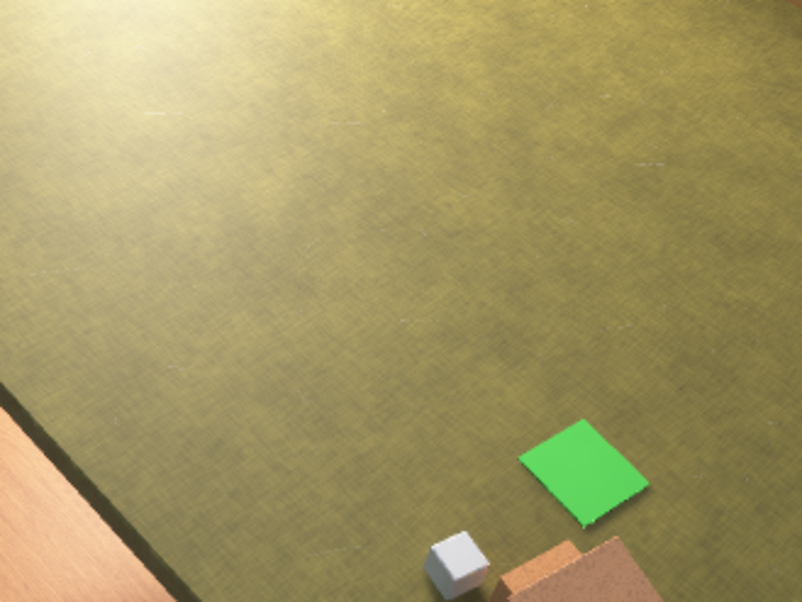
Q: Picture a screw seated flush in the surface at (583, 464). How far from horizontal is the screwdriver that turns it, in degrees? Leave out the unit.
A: 90
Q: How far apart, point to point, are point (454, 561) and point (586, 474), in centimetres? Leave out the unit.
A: 14
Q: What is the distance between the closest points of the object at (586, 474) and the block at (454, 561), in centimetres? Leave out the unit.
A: 8
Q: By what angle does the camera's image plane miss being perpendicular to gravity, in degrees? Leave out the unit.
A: 45
